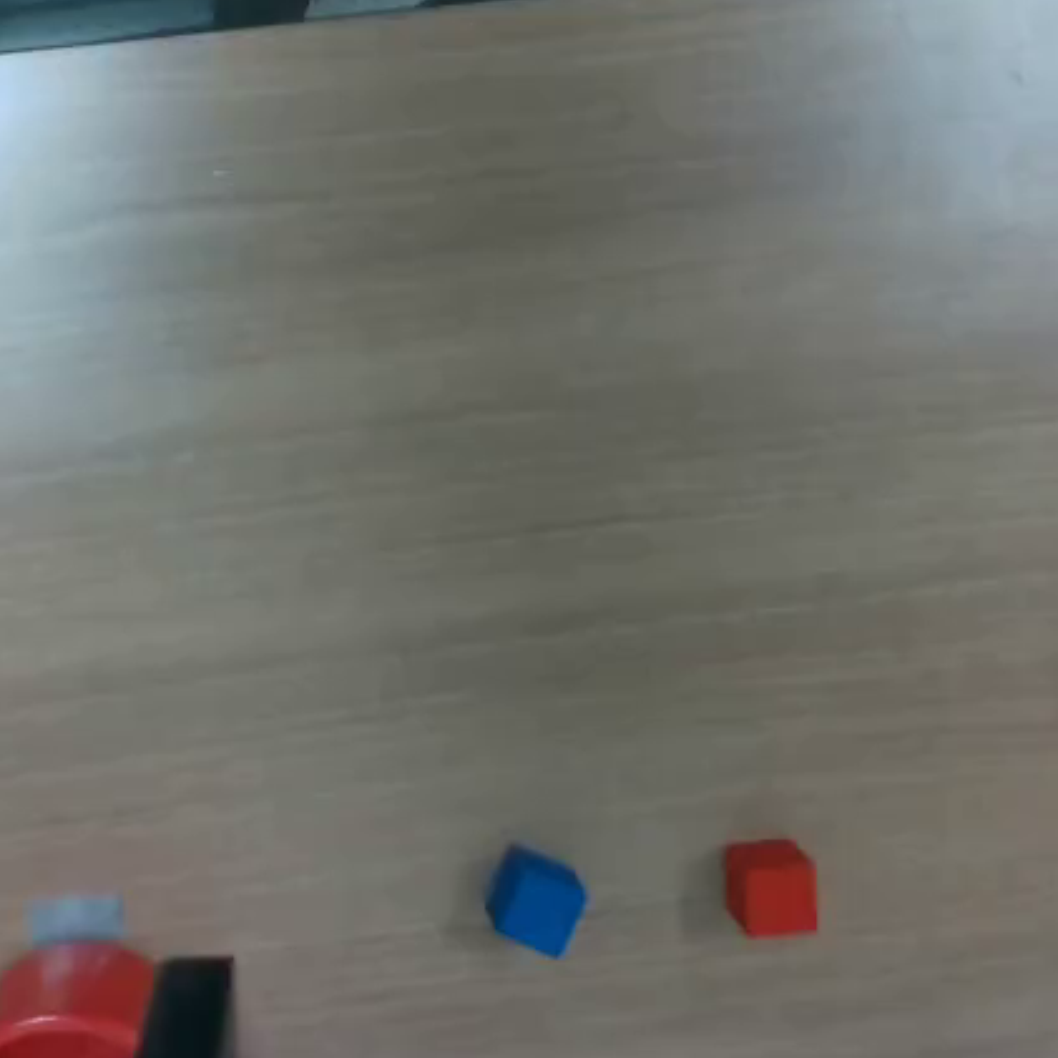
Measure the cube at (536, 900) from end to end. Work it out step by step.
True size ≈ 3.1 cm
Endpoints: (494, 882), (577, 919)
Size in pixels = sqrt((577 - 494)^2 + (919 - 882)^2) = 91 px
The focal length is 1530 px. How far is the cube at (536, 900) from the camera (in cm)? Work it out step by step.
Depth = focal length * true size / size in pixels = 1530 * 3.1 / 91 = 52.1 cm
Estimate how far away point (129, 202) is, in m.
0.518
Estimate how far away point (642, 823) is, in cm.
56.3
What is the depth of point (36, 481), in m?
0.528
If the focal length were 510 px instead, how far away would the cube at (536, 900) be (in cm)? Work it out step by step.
Depth = focal length * true size / size in pixels = 510 * 3.1 / 91 = 17.4 cm
